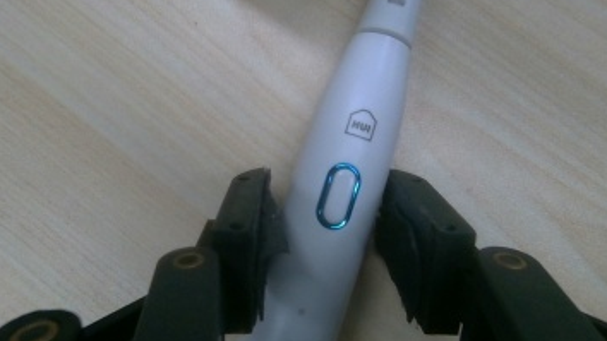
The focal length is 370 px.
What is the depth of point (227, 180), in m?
0.12
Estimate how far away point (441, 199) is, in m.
0.08
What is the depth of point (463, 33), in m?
0.12
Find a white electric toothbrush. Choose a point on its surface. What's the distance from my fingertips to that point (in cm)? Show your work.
Where the fingertips would meet: pixel (320, 194), depth ≈ 11.2 cm
White electric toothbrush: pixel (345, 158), depth ≈ 8.5 cm
Ahead = object depth - fingertip depth = 8.5 - 11.2 = -2.7 cm
Right of the fingertips ≈ 0.4 cm
Down from the fingertips ≈ -1.0 cm
Total distance = √(ahead² + right² + down²) = √((-2.7)² + 0.4² + (-1.0)²) = 2.9 cm
